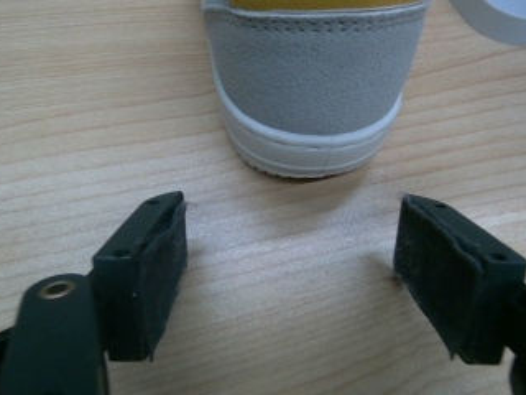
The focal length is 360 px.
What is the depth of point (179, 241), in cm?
8.7
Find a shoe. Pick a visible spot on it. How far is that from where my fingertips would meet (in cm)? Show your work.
Where the fingertips would meet: pixel (290, 218), depth ≈ 11.2 cm
Shoe: pixel (313, 56), depth ≈ 8.3 cm
Forward = object depth - fingertip depth = 8.3 - 11.2 = -2.9 cm
Right of the fingertips ≈ 0.3 cm
Down from the fingertips ≈ -3.9 cm
Straight-line distance = √(forward² + right² + down²) = √((-2.9)² + 0.3² + (-3.9)²) = 4.9 cm
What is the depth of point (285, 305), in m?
0.102
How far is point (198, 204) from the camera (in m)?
0.116
